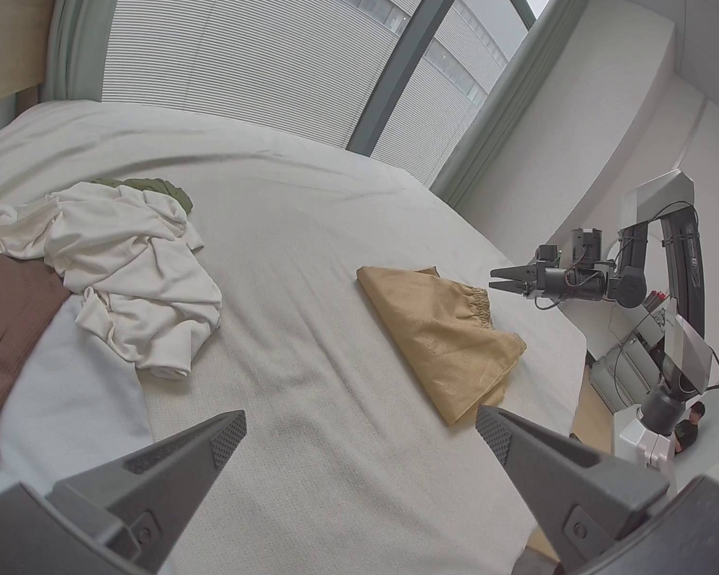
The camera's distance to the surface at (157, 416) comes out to 14.4 cm.
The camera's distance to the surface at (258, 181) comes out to 48.1 cm.
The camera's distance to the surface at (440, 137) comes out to 152.7 cm.
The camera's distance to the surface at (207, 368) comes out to 19.5 cm.
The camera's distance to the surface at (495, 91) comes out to 130.4 cm.
